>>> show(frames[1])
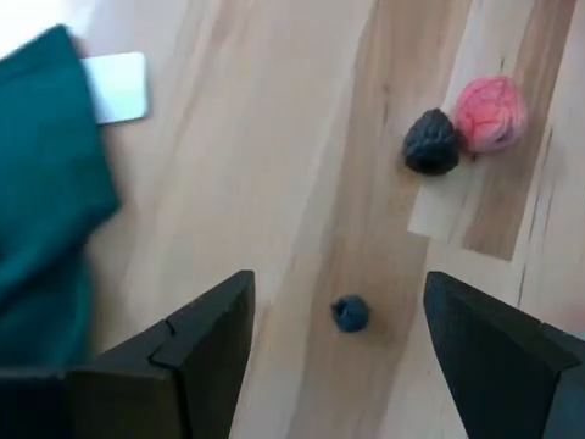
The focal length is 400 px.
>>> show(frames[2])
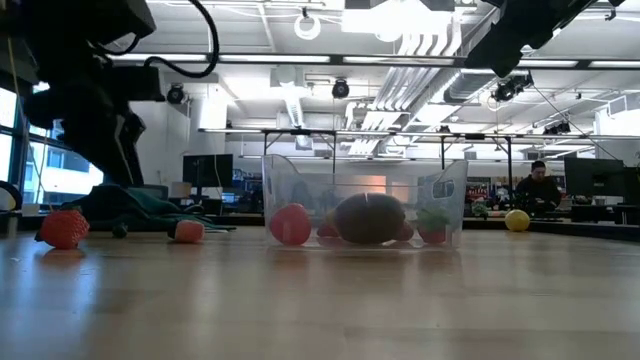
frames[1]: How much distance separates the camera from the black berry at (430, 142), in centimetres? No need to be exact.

Approx. 15 centimeters.

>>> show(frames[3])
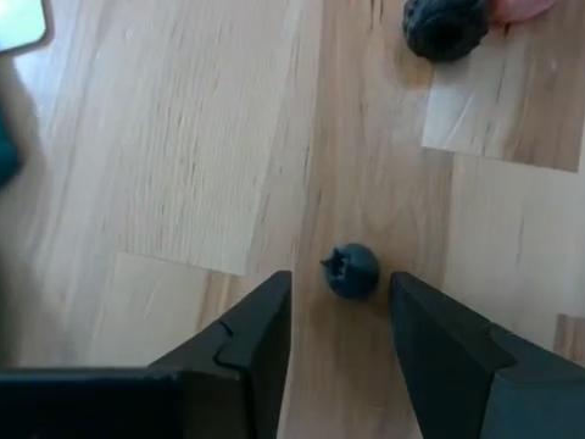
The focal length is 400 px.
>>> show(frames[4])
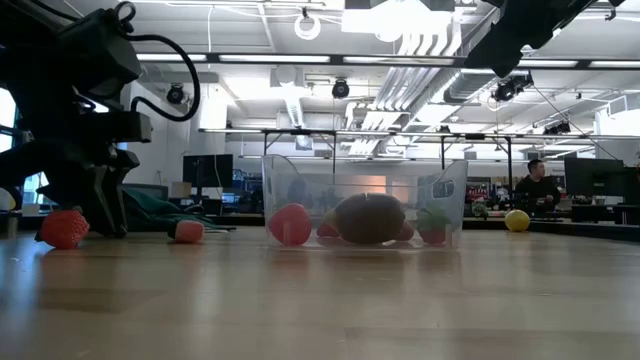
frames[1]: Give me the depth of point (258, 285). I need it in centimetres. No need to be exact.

Approx. 17 centimeters.

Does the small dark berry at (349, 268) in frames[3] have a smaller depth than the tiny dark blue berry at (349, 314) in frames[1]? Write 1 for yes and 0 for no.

1

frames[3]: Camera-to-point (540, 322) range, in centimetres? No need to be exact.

Approx. 10 centimeters.

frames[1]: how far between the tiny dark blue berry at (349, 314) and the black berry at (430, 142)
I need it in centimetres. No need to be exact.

Approx. 8 centimeters.

